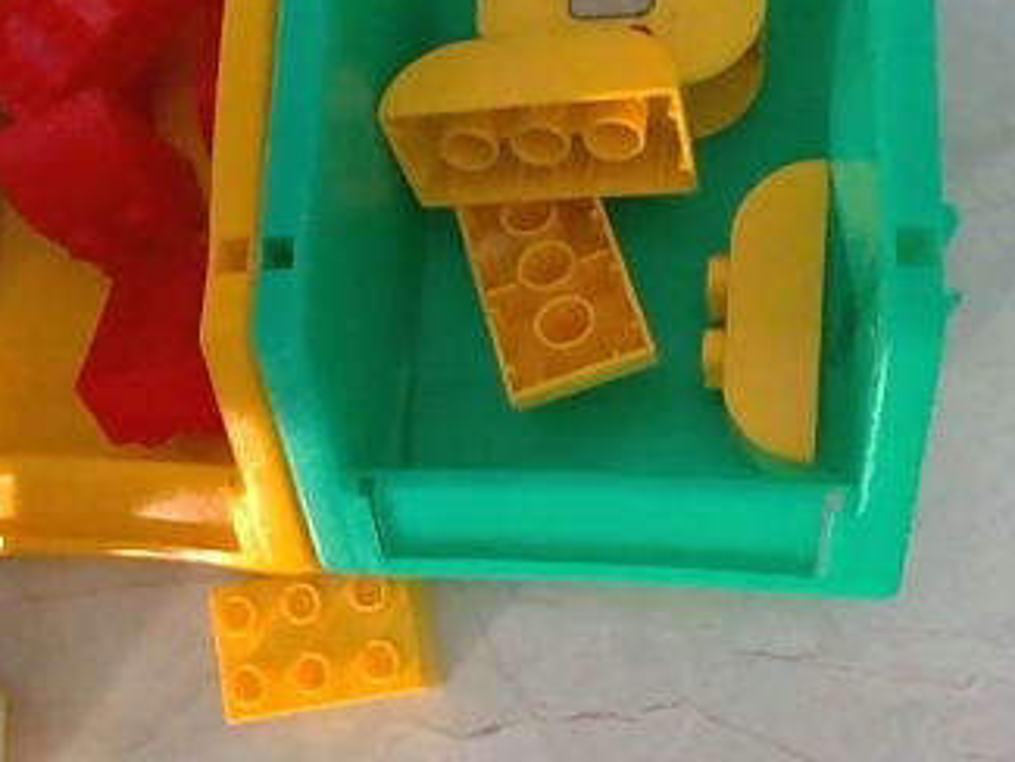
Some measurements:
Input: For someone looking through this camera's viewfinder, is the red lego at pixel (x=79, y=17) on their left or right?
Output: Left.
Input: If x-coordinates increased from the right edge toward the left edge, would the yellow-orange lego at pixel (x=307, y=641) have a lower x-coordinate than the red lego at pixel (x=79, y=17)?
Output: Yes.
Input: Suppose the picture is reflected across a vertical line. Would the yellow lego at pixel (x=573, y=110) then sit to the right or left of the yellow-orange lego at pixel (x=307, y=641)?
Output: Left.
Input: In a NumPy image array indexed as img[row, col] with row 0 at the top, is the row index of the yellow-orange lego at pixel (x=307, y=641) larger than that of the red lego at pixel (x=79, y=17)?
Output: Yes.
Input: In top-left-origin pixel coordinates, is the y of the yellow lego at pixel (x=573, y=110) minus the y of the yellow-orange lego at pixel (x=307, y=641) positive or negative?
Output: Negative.
